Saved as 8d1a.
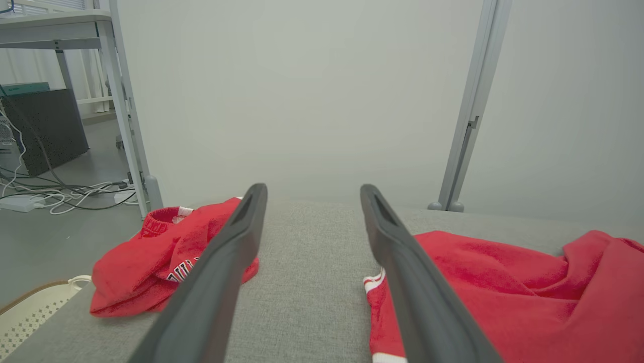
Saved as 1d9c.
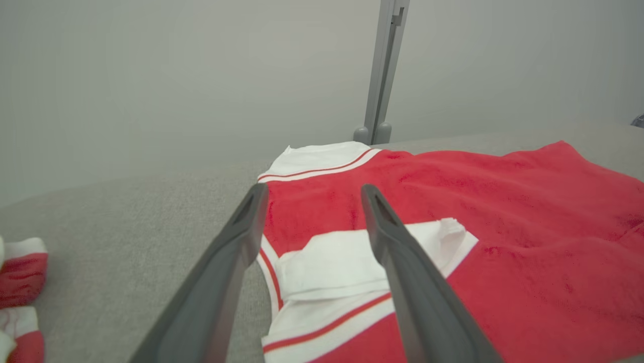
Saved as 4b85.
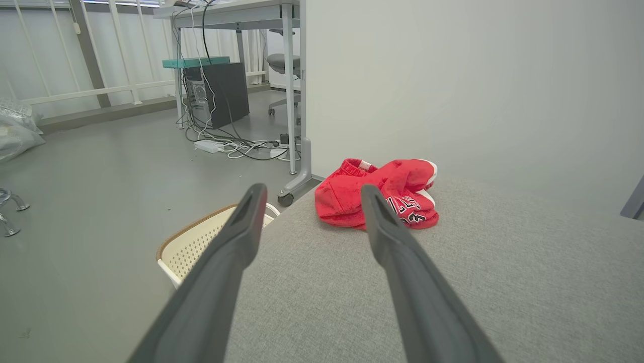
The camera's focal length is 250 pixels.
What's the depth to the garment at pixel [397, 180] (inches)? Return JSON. {"value_in": 12.8}
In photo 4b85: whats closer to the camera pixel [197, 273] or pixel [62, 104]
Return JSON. {"value": "pixel [197, 273]"}
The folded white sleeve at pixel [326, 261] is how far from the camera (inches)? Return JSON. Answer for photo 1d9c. {"value_in": 6.6}
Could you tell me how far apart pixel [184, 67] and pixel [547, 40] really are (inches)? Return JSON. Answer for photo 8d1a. {"value_in": 37.7}
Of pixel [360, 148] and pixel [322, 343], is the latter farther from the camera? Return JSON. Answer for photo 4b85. {"value": false}
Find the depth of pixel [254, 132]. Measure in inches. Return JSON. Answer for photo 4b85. {"value_in": 72.0}
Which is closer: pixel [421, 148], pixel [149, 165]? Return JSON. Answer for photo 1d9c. {"value": "pixel [421, 148]"}
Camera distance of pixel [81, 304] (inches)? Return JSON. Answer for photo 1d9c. {"value_in": 6.5}
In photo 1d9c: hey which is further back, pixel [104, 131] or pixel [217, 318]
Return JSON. {"value": "pixel [104, 131]"}
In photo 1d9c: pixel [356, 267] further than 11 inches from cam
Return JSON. {"value": false}
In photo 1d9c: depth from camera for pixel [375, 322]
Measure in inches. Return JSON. {"value_in": 5.6}
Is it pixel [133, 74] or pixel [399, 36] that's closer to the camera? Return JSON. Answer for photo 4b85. {"value": "pixel [399, 36]"}
